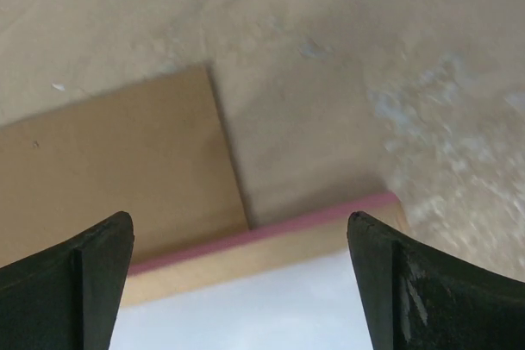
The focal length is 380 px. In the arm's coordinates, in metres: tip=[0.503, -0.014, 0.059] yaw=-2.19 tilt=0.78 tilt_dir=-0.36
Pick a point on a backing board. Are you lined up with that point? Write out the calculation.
Backing board: at (44, 176)
Where the gripper would land if it went straight down: (262, 197)
Gap right in the image ~ -0.127 m
Gap up in the image ~ 0.008 m
Image right, in the arm's axes = (cos(yaw), sin(yaw)) = (cos(-2.19), sin(-2.19)) = (-0.580, -0.814)
Image up, in the arm's axes = (-sin(yaw), cos(yaw)) = (0.814, -0.580)
Move = gap right * image right + gap up * image up = -0.127 * (-0.580, -0.814) + 0.008 * (0.814, -0.580) = (0.080, 0.099) m
Goal = tip + move = (0.503, -0.014) + (0.080, 0.099) = (0.583, 0.085) m
Distance to move = sqrt(0.080**2 + 0.099**2) = 0.127 m
Lined up (within 0.02 m)? 0.127 >= 0.02, so no
